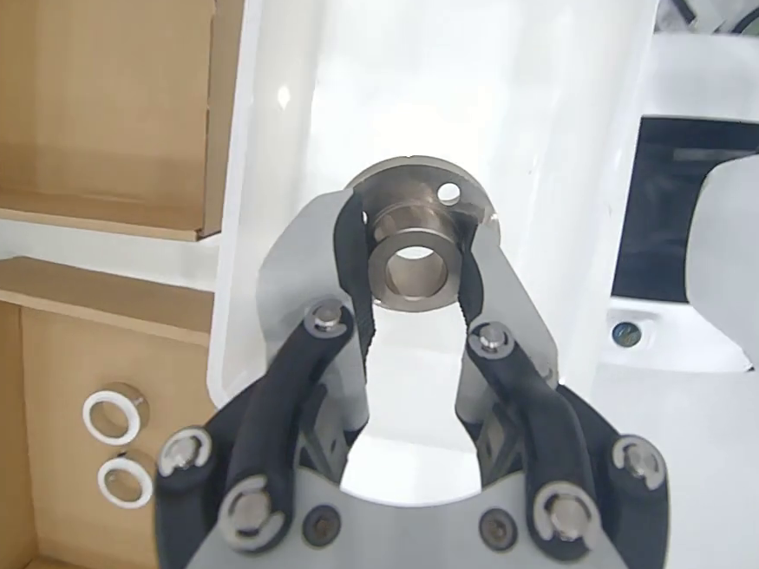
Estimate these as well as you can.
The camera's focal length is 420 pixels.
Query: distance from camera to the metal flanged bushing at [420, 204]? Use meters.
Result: Approximately 0.123 meters.
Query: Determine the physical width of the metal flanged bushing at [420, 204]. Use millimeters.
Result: It's about 41 millimeters across.
